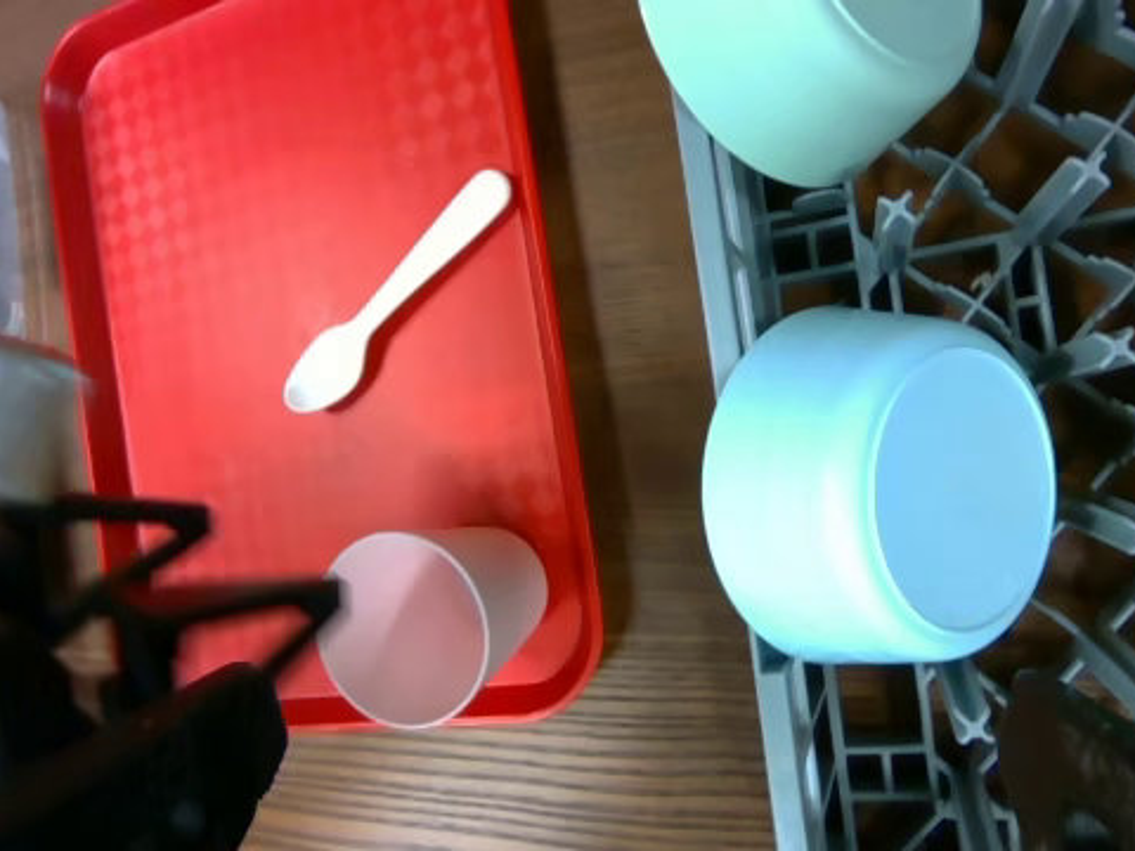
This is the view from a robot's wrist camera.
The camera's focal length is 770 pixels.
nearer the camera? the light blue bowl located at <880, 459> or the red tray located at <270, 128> light blue bowl
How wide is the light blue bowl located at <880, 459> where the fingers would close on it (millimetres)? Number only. 111
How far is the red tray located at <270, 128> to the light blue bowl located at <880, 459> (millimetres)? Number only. 373
